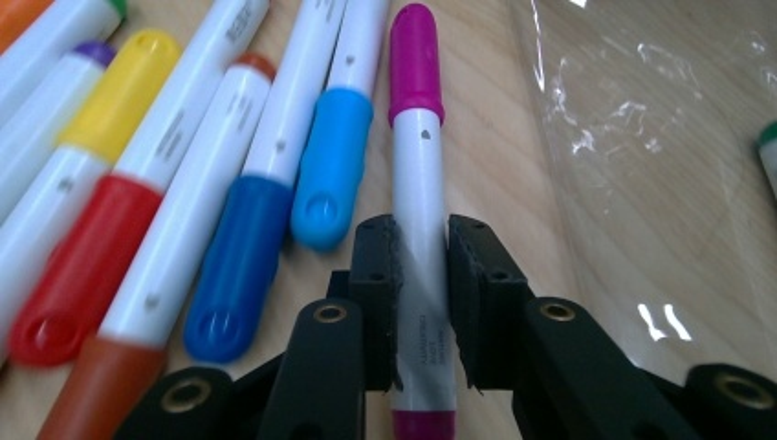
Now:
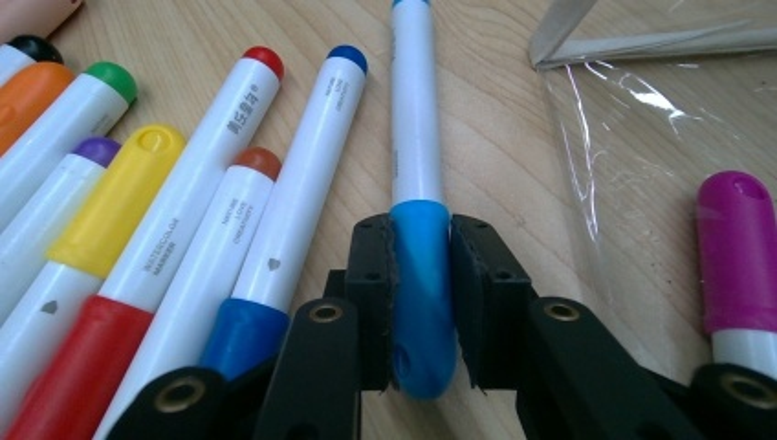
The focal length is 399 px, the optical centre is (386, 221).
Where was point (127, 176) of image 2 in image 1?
[129, 74]
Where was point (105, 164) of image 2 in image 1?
[104, 64]
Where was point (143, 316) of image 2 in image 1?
[156, 193]
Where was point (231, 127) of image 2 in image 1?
[228, 35]
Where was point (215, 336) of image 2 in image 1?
[226, 206]
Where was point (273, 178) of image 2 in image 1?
[271, 79]
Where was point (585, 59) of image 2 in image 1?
out of view
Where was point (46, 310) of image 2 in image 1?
[61, 188]
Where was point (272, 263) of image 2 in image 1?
[278, 144]
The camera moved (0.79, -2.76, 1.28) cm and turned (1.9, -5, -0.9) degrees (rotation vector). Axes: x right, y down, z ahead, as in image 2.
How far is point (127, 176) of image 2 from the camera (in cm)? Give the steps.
In image 1: (129, 74)
Lens distortion: small
With the camera's turn undone = (129, 74) rotated by (-1.9, 5, 0.9) degrees = (180, 92)
Disparity in y = 92 - 176 = -84 px
Pixels from centre = 92 - 221 = -129 px
Depth = (focal length * move down - pixels from centre * move ahead) / disparity = (399 * (-2.76) - (-129) * 1.28) / (-84) = (-1101.24 - (-165.12)) / (-84) = -936.12 / (-84) = 11.1 cm
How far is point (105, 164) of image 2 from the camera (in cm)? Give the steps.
In image 1: (104, 64)
Lens distortion: small
With the camera's turn undone = (104, 64) rotated by (-1.9, 5, 0.9) degrees = (158, 83)
Disparity in y = 83 - 164 = -81 px
Pixels from centre = 83 - 221 = -138 px
Depth = (focal length * move down - pixels from centre * move ahead) / disparity = (399 * (-2.76) - (-138) * 1.28) / (-81) = (-1101.24 - (-176.64)) / (-81) = -924.6 / (-81) = 11.4 cm
